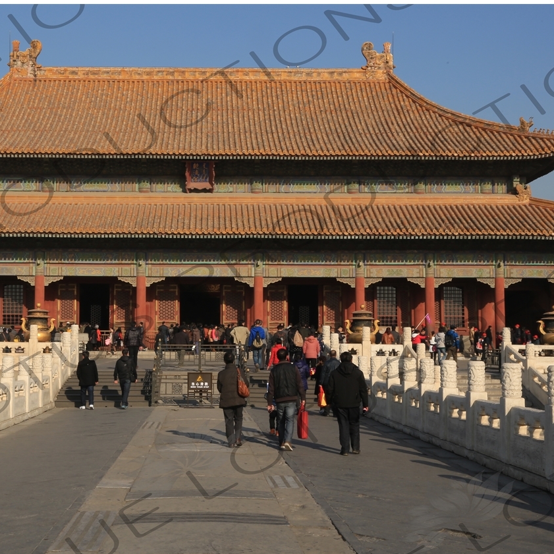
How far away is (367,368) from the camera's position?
21549 millimetres

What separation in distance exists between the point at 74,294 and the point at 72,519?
26.5 meters

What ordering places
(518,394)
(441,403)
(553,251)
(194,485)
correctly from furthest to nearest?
(553,251)
(441,403)
(518,394)
(194,485)

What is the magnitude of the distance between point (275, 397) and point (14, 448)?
3.93 meters

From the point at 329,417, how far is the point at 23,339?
1183 cm

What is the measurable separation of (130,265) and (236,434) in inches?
796

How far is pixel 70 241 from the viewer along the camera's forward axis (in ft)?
106

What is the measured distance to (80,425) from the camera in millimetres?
16280

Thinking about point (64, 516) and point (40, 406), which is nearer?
point (64, 516)

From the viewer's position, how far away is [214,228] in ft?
104

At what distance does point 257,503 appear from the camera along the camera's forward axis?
28.9 feet

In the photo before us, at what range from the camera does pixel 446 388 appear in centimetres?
1458

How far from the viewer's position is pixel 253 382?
22.9 m

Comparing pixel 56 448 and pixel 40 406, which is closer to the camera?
pixel 56 448

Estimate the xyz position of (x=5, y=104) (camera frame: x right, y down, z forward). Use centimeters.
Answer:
(-1121, -715, 3724)

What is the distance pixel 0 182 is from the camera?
3418cm

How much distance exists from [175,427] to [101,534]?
836cm

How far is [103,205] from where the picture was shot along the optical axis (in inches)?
1336

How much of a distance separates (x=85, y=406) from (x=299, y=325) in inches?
564

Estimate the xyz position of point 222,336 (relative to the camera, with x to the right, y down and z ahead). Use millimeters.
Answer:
(-1755, 1902, 29399)

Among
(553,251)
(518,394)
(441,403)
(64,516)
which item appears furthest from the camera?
(553,251)

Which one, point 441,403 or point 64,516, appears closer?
point 64,516

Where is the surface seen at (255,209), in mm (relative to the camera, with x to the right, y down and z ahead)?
(-785, -2482, 33972)
